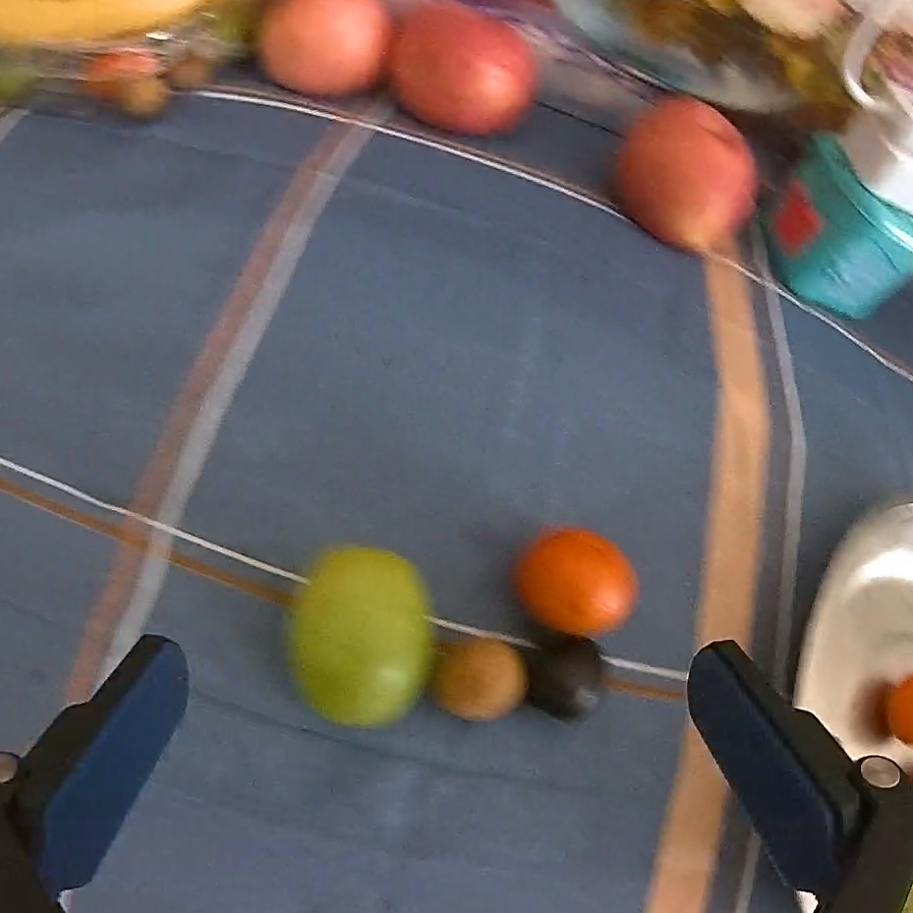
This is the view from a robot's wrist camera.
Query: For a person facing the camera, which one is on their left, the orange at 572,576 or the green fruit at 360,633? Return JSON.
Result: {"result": "the orange"}
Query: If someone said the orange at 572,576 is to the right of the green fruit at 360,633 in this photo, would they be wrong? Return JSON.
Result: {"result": "no"}
